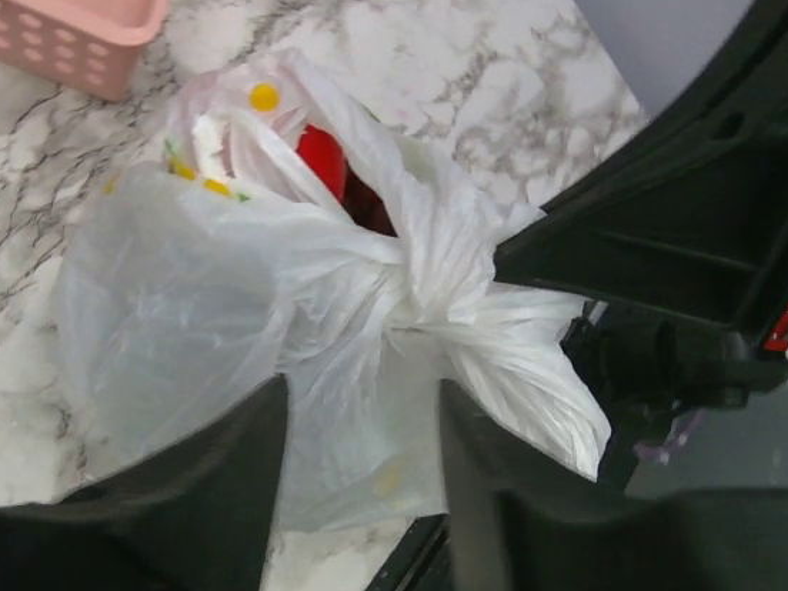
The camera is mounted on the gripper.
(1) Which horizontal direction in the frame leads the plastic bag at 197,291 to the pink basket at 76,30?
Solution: Left.
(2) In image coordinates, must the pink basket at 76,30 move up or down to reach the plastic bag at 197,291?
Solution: Down.
